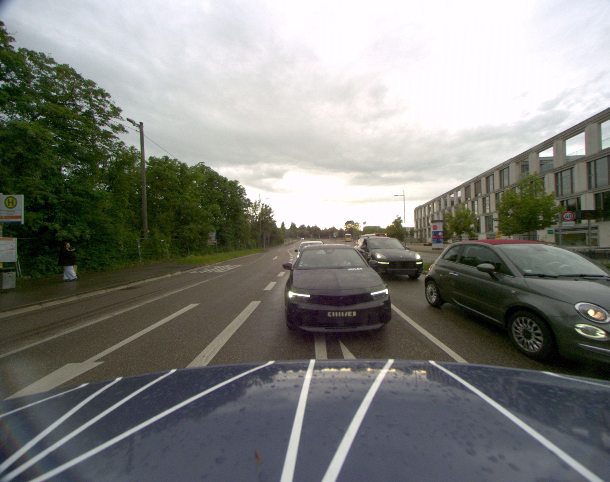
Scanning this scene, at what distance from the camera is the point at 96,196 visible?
512 inches

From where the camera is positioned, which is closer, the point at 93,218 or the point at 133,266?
the point at 93,218

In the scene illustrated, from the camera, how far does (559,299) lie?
2673 mm

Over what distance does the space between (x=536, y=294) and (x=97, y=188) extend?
18614 mm

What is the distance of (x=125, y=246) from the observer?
1625cm

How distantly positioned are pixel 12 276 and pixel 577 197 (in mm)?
48496

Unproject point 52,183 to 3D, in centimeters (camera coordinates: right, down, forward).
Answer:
(-1247, -281, 1199)

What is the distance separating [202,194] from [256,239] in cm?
2383

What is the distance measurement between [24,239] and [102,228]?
3.02 metres

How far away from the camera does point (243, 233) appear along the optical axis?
41.1 m

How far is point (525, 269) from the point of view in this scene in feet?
12.8

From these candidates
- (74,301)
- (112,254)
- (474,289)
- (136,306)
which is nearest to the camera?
(474,289)

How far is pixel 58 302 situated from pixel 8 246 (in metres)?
3.32

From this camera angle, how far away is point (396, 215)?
155 feet

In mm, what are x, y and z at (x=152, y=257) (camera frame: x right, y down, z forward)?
(-12375, 1351, 19331)

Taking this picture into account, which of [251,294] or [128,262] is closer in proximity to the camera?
[251,294]

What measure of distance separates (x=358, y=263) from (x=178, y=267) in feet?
49.9

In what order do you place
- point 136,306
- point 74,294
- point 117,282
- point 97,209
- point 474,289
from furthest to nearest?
1. point 97,209
2. point 117,282
3. point 74,294
4. point 136,306
5. point 474,289

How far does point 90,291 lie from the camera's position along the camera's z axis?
350 inches

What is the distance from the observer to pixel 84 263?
13.7m

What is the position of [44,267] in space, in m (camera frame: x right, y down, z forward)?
(-12.57, 1.29, 11.71)

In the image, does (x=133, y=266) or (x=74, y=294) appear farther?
(x=133, y=266)

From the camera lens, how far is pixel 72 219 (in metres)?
12.7
